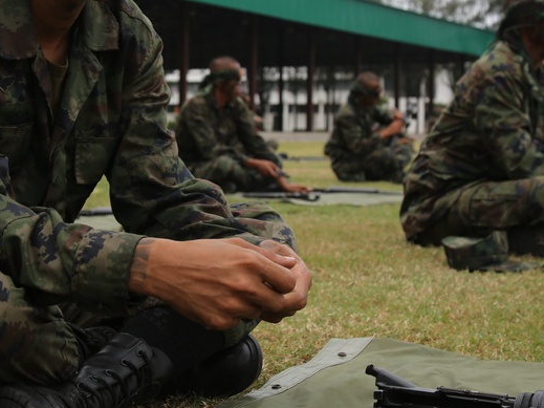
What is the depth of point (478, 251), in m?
4.789
